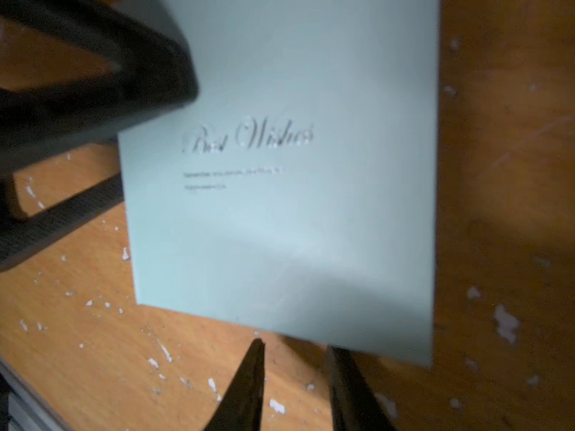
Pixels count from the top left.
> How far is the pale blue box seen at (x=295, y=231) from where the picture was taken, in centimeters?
6.6 cm.
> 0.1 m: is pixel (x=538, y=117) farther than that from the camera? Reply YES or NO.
NO.
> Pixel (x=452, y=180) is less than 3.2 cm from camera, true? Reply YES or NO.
NO.
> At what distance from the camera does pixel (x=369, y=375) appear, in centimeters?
9.3 cm.
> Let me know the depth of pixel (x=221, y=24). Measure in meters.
0.065 m.
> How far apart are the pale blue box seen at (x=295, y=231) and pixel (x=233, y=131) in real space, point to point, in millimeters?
31 mm.
